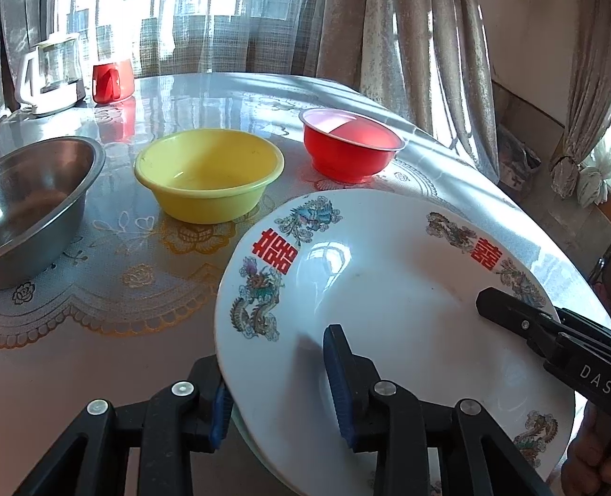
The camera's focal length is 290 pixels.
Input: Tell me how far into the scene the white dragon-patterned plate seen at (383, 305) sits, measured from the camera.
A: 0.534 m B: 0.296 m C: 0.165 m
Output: C
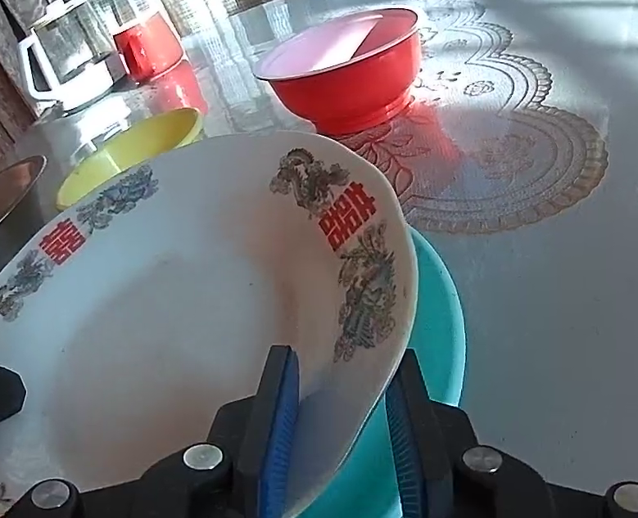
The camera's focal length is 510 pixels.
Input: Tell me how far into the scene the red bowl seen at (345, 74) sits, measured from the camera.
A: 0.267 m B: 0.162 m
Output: A
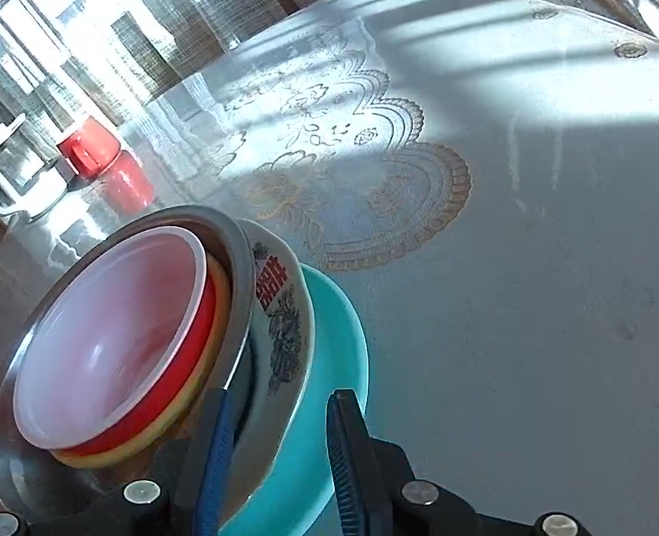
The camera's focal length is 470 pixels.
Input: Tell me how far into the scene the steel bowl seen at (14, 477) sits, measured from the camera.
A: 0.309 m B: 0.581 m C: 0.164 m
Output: C
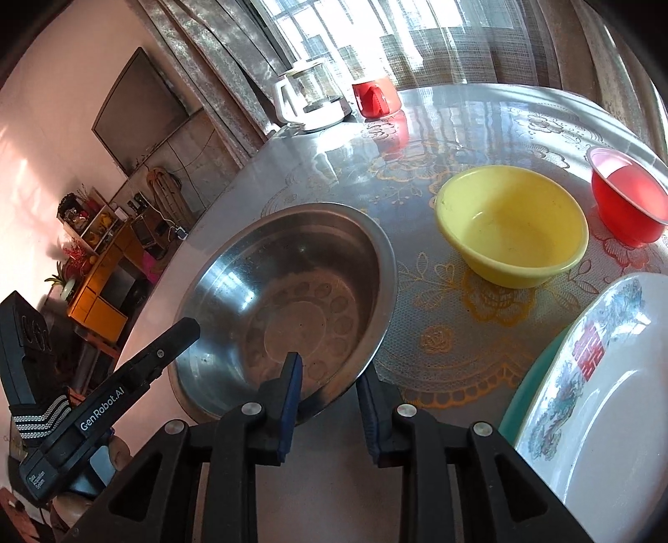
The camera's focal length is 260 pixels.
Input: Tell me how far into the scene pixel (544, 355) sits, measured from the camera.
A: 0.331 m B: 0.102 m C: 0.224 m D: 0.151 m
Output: B
